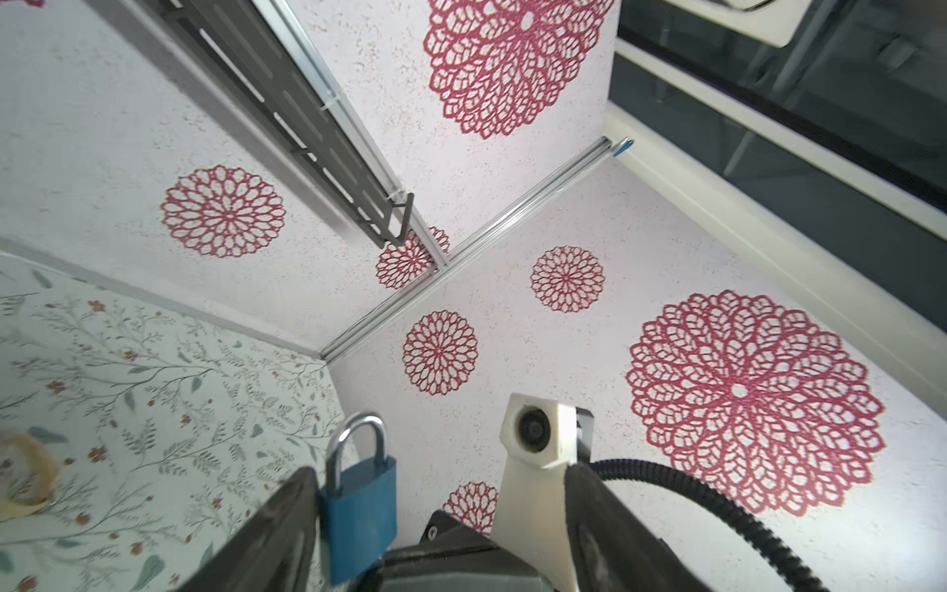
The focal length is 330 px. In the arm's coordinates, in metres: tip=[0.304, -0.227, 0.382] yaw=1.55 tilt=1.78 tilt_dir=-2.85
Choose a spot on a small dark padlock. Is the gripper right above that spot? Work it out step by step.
Small dark padlock: pixel (356, 500)
Spot straight below the gripper: (391, 521)
Error right in the picture ≈ -0.012 m
Error up in the picture ≈ -0.004 m
Picture right, in the arm's axes = (cos(yaw), sin(yaw)) = (cos(1.55), sin(1.55)) = (0.021, 1.000)
Picture up, in the arm's axes = (-sin(yaw), cos(yaw)) = (-1.000, 0.021)
Move = error right * picture right + error up * picture up = -0.012 * (0.021, 1.000) + (-0.004) * (-1.000, 0.021) = (0.004, -0.012) m
Target = tip + move = (0.304, -0.227) + (0.004, -0.012) = (0.308, -0.239) m
Distance to move = sqrt(0.004^2 + (-0.012)^2) = 0.013 m
Lined up (within 0.02 m)? 0.013 < 0.02, so yes
